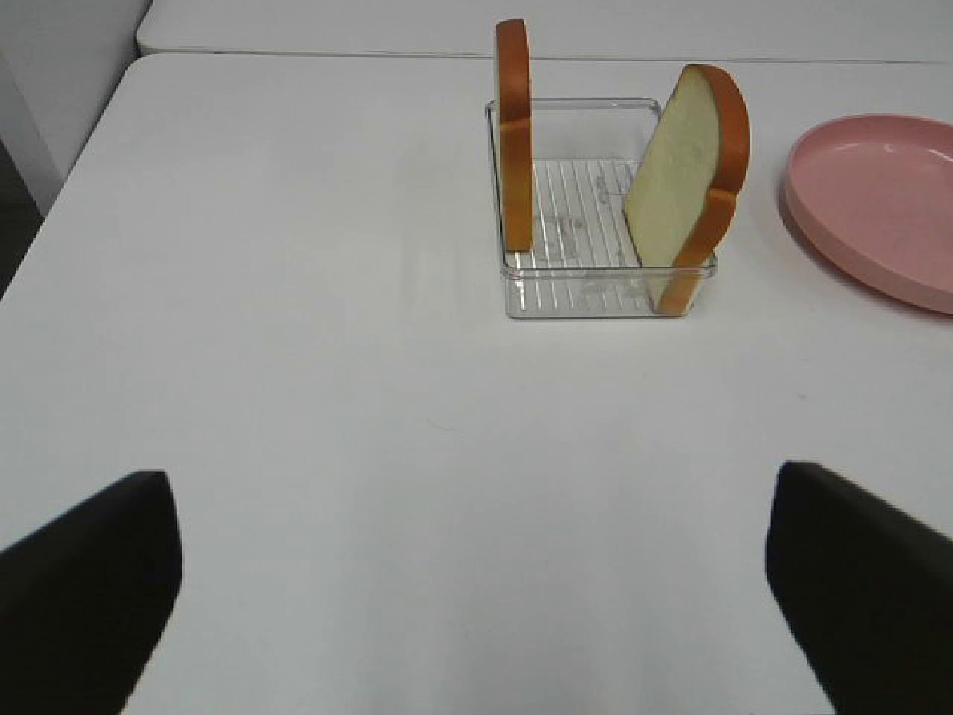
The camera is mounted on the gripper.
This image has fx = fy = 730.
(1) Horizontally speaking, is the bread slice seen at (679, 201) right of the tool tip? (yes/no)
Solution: yes
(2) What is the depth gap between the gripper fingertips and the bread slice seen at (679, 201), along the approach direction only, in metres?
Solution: Roughly 0.351 metres.
